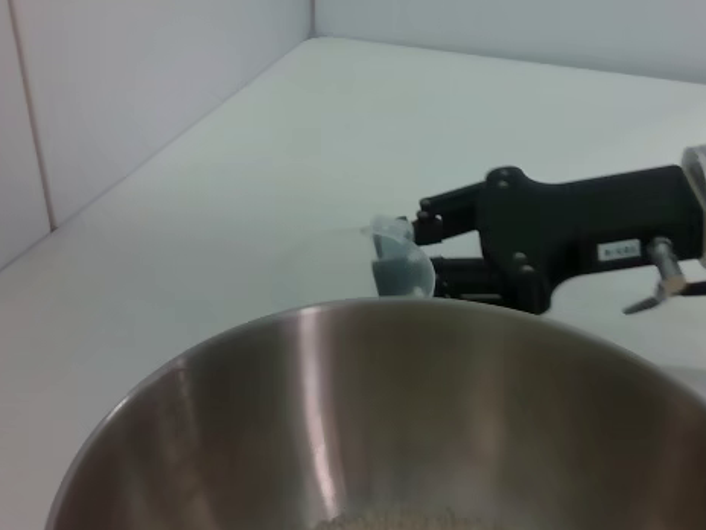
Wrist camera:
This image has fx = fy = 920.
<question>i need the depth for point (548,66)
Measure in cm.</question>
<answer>81.6cm</answer>
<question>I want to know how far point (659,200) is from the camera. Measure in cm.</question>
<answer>41.2cm</answer>
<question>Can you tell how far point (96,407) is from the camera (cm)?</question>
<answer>44.3cm</answer>
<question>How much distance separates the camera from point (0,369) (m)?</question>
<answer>0.466m</answer>
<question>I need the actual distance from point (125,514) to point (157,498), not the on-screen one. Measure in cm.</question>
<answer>1.7cm</answer>
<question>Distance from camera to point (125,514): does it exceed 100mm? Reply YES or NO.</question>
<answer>YES</answer>
